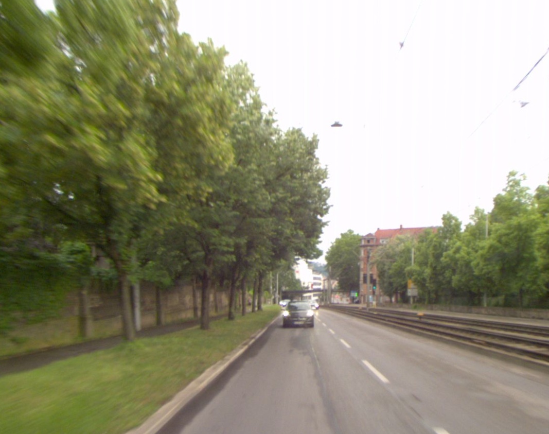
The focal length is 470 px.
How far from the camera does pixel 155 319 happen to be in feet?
78.7

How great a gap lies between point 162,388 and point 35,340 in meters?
7.55

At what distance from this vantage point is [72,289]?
1560 cm

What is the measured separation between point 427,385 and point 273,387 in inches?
114

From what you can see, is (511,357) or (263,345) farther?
(263,345)

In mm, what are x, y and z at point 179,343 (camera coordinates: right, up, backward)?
(-2909, -3964, -14191)

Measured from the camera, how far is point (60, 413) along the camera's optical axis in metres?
5.72

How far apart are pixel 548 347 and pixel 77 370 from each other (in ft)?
43.8

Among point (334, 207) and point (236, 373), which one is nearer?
point (236, 373)

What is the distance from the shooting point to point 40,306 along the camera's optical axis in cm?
1350

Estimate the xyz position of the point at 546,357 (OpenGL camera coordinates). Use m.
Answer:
(7.47, -3.82, -12.05)

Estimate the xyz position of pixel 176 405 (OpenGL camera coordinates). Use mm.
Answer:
(-1462, -2843, -6729)

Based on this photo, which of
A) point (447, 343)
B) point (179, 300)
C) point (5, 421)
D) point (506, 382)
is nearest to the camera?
point (5, 421)

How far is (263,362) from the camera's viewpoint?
1179 cm

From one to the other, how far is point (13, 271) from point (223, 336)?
24.2ft

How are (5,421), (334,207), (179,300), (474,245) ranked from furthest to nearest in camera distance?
(474,245) > (179,300) > (334,207) > (5,421)

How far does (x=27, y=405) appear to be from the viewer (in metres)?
6.18

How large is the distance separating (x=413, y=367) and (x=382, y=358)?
1799 mm

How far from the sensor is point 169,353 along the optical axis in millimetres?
11783

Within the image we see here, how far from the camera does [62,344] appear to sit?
14.3 metres

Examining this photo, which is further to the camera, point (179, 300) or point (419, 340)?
point (179, 300)

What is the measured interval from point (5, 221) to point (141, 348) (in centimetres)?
495

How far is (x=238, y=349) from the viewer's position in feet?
46.6
